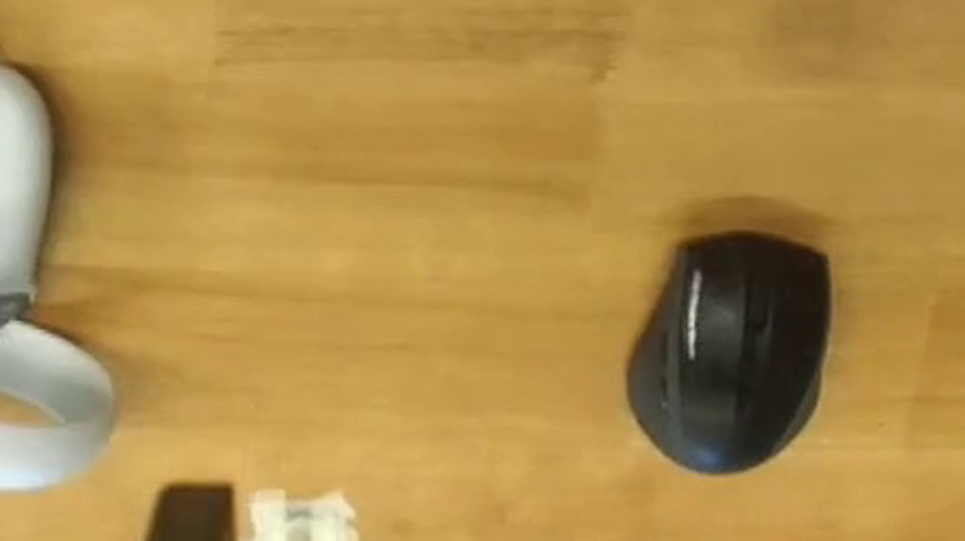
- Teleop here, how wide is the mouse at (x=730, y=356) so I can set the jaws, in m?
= 0.066
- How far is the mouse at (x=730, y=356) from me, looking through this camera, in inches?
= 22.3
